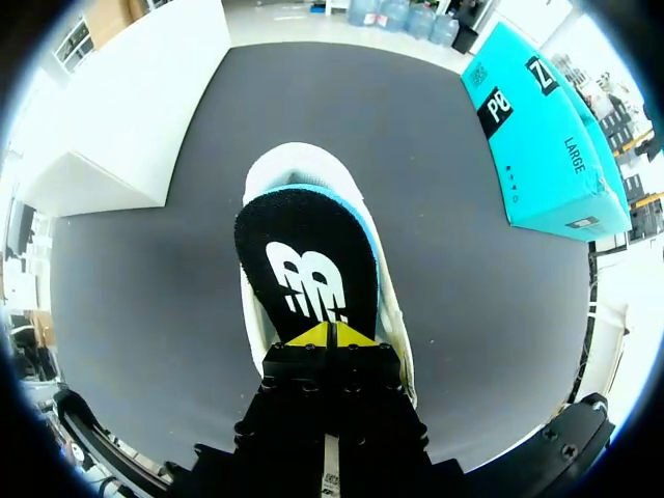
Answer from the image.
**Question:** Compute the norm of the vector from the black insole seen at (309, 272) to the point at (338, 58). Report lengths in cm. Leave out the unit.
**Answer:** 32.5

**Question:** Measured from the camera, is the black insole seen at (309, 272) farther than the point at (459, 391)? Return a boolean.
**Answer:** false

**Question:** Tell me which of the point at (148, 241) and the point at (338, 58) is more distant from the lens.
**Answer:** point at (338, 58)

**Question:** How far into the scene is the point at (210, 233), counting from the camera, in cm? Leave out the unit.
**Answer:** 18.5

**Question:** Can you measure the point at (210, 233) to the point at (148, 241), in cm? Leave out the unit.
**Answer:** 8.5

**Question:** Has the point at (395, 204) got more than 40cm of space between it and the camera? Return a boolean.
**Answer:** false

